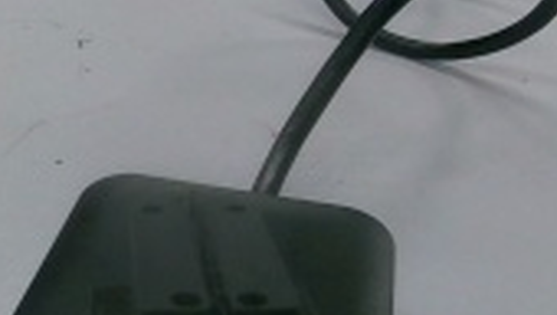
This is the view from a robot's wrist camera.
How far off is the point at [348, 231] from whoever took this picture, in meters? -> 0.115 meters
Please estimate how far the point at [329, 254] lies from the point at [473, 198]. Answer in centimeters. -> 14.3 centimeters
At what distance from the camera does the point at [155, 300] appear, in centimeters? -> 8.2 centimeters
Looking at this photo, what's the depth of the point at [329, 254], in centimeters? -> 10.6 centimeters
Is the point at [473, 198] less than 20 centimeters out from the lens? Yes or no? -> No
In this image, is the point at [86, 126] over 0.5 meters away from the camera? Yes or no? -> No
